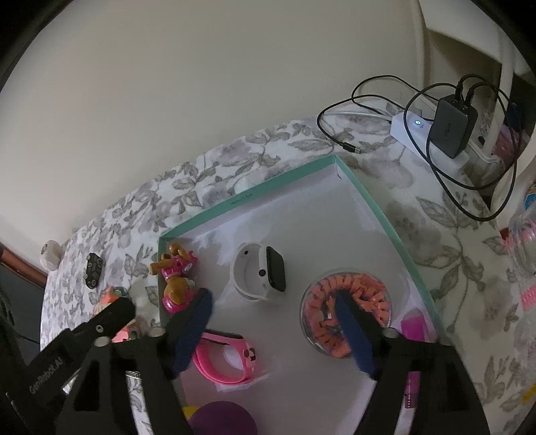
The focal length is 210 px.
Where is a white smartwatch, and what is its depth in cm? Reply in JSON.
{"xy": [267, 272], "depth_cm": 15.5}
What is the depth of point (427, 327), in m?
0.119
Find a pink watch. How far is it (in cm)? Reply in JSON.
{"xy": [218, 337], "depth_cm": 15.6}
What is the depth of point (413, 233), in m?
0.166
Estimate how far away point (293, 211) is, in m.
0.215
